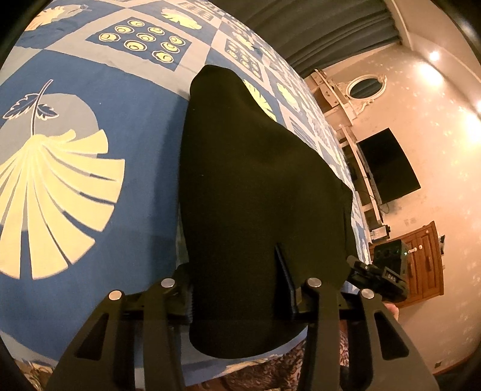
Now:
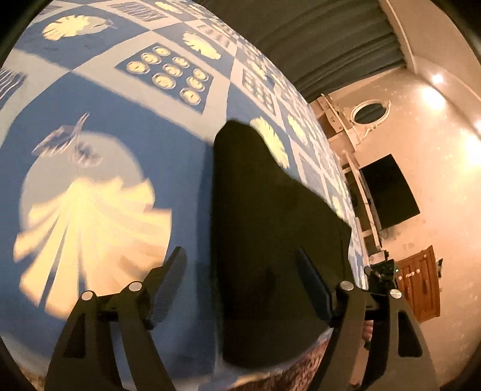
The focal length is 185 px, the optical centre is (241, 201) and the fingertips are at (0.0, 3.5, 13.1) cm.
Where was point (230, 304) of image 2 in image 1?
[198, 277]
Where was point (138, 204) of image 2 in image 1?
[89, 154]
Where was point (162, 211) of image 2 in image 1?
[114, 161]
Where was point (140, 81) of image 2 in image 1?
[109, 47]
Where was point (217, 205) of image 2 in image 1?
[183, 152]
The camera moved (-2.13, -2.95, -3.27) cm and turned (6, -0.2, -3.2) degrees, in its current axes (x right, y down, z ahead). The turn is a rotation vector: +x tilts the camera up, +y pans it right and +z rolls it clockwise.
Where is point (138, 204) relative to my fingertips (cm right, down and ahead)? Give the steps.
Same point in image 1: (89, 154)
Lens distortion: too large to triangulate
Depth by eye: about 12.5 cm
Right of the camera: about -7.8 cm
Down from the camera: about 0.3 cm
Offset = (right, down, depth) - fingertips = (-7.8, 0.3, 12.5) - (0.0, 3.5, 13.1) = (-7.8, -3.2, -0.6) cm
Between the fingers? no
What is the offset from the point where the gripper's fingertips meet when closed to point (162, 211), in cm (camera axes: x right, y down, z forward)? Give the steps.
Same point in image 1: (114, 161)
Lens distortion: too large to triangulate
Depth by eye: about 13.9 cm
Right of the camera: about -6.3 cm
Down from the camera: about 0.9 cm
Offset = (right, down, depth) - fingertips = (-6.3, 0.9, 13.9) - (0.0, 3.5, 13.1) = (-6.3, -2.6, 0.8) cm
Between the fingers? no
